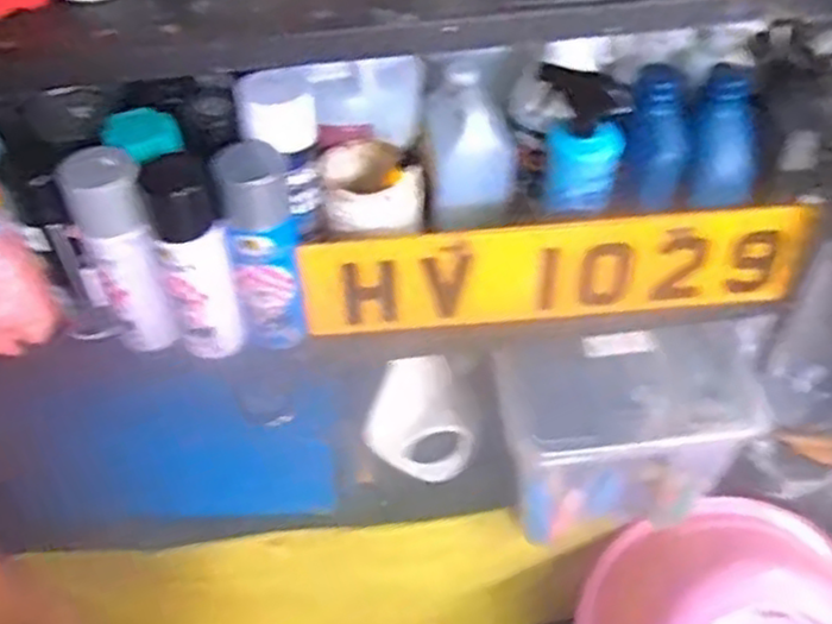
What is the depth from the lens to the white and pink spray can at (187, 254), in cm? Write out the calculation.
Opposite edges: (168, 154), (220, 358)
Physical span parallel to the image plane ≈ 19.7 cm
Apparent span = √((220 − 168)² + (358 − 154)²) = 211 px
Focal length ≈ 840 px
Depth = focal length × physical span / apparent span = 840 × 19.7 / 211 = 78.4 cm
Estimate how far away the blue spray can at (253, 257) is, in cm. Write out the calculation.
Opposite edges: (242, 141), (287, 347)
Physical span parallel to the image plane ≈ 20.1 cm
Apparent span = √((287 − 242)² + (347 − 141)²) = 211 px
Depth = focal length × physical span / apparent span = 840 × 20.1 / 211 = 80.0 cm
